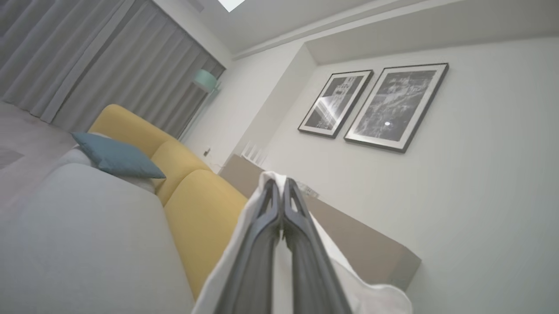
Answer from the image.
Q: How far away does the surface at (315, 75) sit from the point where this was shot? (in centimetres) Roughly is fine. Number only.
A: 216
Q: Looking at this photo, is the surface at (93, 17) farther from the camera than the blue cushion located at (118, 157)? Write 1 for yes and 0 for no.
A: 1
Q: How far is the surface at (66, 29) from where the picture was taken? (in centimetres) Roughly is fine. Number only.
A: 237
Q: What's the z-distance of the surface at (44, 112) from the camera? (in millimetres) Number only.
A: 2412
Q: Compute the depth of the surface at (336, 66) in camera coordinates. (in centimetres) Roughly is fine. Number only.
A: 201
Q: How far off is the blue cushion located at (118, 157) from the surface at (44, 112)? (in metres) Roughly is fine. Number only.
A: 2.14
